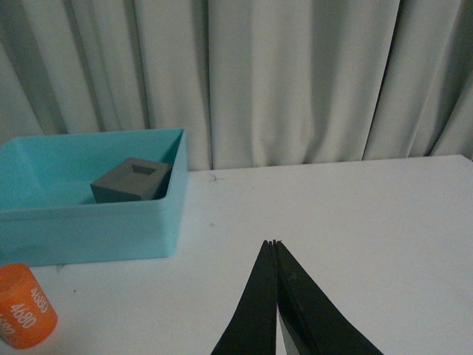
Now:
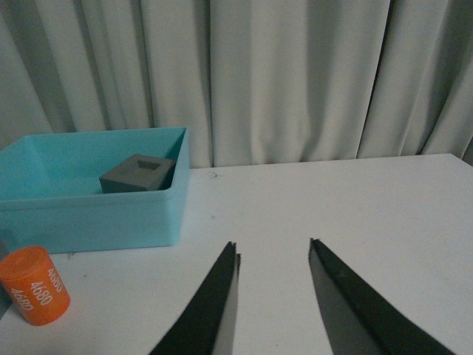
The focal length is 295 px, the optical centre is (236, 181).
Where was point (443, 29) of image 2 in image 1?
[456, 24]
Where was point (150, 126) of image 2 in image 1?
[146, 126]
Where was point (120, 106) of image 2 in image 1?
[114, 107]
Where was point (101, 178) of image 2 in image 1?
[93, 185]
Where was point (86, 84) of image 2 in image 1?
[77, 83]
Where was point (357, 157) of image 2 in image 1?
[363, 158]
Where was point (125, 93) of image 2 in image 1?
[118, 93]
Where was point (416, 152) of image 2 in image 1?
[425, 153]
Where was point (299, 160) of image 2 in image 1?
[302, 162]
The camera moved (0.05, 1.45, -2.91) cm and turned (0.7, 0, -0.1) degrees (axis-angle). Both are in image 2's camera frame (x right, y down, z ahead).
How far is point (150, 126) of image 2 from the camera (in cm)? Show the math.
Same point in image 1: (146, 126)
Lens distortion: small
With the camera's turn undone = (146, 126) rotated by (-0.7, 0, 0.1) degrees = (146, 130)
Shift in x = 146 − 150 = -4 px, too small to triangulate
Depth ≈ 59.8 cm
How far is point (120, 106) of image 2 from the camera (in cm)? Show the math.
Same point in image 1: (114, 107)
Lens distortion: small
With the camera's turn undone = (114, 107) rotated by (-0.7, 0, 0.1) degrees = (114, 111)
Shift in x = 114 − 120 = -6 px, too small to triangulate
Depth ≈ 56.1 cm
